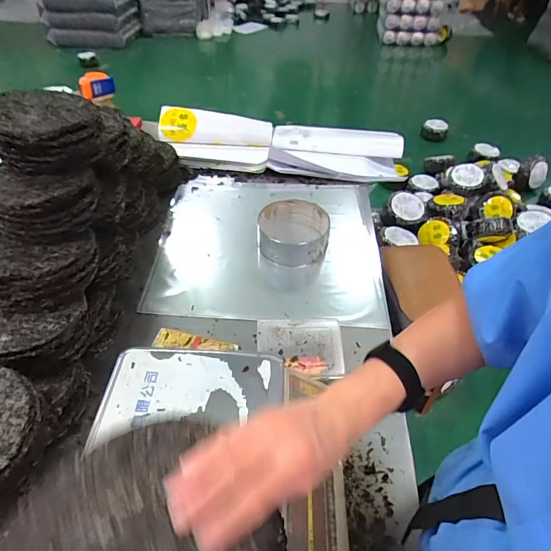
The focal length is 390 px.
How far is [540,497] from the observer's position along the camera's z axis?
0.743 feet

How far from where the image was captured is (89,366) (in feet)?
2.904

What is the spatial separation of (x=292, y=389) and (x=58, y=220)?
0.570 meters

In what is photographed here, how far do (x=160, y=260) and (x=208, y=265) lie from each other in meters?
0.141

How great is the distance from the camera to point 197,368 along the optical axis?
1.746ft

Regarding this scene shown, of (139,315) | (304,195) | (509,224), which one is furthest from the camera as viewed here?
(509,224)

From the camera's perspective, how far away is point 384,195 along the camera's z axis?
2.444 metres

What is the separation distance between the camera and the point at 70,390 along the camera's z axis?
28.72 inches

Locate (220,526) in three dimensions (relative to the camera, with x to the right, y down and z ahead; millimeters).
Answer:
(-38, 175, 270)

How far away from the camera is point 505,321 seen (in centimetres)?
33.7

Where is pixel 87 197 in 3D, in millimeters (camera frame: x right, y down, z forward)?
(-381, -157, 782)

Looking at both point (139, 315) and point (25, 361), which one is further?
point (139, 315)

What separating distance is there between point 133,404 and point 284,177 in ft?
3.596

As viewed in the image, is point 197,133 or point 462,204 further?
point 462,204

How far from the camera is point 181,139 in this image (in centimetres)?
155.9

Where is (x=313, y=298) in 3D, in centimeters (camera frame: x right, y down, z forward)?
(10.0, 6.0, 100.4)

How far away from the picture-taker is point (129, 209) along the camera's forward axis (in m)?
1.033

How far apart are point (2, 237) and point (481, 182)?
2520mm

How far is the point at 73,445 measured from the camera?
723mm

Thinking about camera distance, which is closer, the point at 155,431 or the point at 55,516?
the point at 55,516

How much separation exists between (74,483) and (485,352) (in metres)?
0.392

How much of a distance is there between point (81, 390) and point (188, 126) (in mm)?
1132

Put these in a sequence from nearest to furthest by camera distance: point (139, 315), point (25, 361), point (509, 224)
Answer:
point (25, 361)
point (139, 315)
point (509, 224)
